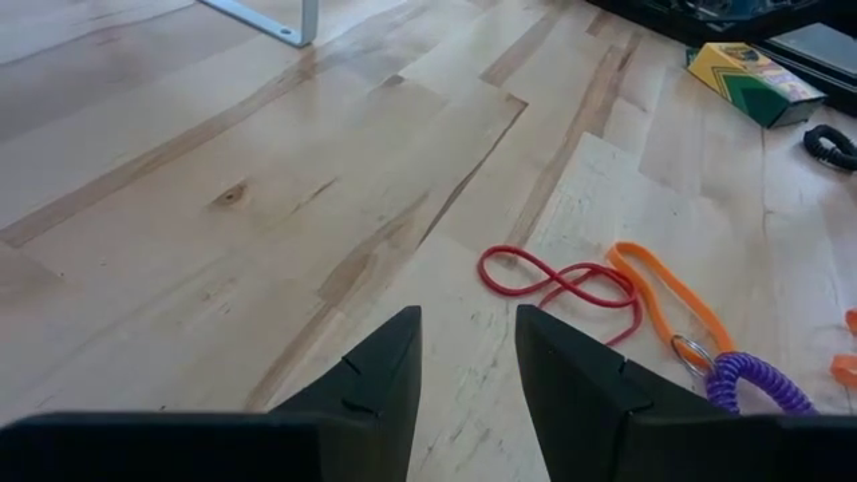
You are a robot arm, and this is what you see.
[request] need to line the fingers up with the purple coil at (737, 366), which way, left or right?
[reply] I'm going with right.
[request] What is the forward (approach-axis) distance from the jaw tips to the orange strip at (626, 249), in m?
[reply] Looks like 0.124 m.
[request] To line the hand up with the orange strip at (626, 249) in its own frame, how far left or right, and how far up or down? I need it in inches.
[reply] Go 3.7 in right and 1.1 in down.
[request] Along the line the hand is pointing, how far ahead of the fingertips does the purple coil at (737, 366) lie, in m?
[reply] 0.061 m from the fingertips.
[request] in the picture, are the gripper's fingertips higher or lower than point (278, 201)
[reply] The gripper's fingertips are lower in the picture.
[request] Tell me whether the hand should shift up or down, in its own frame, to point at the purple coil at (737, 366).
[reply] Go down.
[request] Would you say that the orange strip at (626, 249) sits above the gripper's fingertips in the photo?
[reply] Yes.
